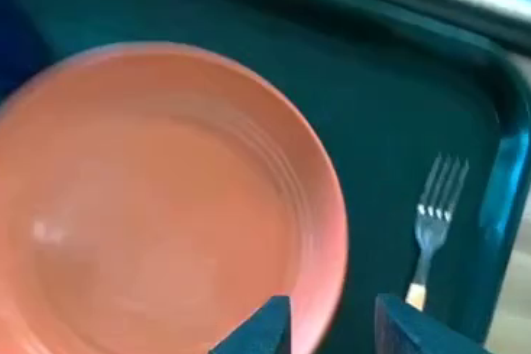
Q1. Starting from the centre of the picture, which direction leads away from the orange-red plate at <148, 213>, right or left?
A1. right

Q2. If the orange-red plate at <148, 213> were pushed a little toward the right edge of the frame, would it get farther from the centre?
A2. no

